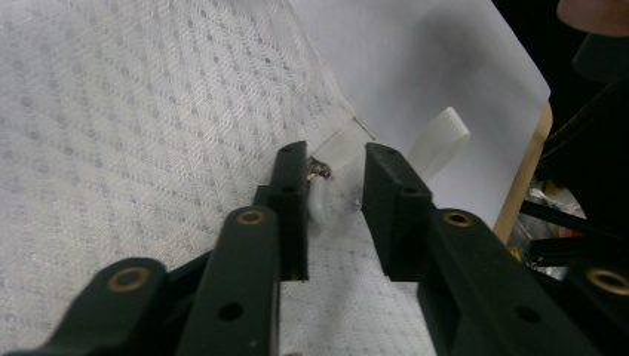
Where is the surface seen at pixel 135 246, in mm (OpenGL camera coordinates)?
(-49, -19, -87)

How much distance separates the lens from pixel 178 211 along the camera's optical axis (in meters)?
0.095

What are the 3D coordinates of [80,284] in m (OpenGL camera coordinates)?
(-0.058, -0.026, -0.079)

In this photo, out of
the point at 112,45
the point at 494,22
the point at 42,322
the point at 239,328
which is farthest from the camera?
the point at 494,22

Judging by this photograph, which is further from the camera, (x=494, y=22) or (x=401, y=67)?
(x=494, y=22)

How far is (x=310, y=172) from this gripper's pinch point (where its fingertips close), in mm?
14

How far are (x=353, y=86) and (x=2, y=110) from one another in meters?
0.119

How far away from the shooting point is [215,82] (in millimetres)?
112

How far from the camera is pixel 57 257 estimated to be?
7.8 cm

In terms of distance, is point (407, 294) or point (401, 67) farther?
point (401, 67)

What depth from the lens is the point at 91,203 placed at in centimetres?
8.5

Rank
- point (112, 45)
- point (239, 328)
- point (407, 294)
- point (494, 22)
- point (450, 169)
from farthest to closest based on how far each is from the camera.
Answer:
point (494, 22) > point (450, 169) > point (407, 294) > point (112, 45) > point (239, 328)

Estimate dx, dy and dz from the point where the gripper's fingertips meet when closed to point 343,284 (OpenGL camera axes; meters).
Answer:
(0.001, -0.037, -0.006)

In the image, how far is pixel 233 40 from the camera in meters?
0.119

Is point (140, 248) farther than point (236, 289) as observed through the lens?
Yes

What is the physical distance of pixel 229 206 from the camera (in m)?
0.103

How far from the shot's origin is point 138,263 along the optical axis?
2.38 inches

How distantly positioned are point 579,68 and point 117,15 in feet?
0.631

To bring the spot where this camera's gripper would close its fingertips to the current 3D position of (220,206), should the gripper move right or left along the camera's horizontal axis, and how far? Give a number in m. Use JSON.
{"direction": "left", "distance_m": 0.040}

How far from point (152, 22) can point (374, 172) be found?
0.088 m

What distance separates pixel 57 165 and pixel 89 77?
28mm

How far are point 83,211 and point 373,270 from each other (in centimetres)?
9.7

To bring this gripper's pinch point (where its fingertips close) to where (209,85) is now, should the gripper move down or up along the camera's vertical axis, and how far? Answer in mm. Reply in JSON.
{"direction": "up", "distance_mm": 34}

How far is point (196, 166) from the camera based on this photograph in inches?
4.00

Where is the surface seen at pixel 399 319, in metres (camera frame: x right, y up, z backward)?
(0.033, -0.055, -0.125)

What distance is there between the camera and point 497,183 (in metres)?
0.183

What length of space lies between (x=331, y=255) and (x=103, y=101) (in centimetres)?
8.9
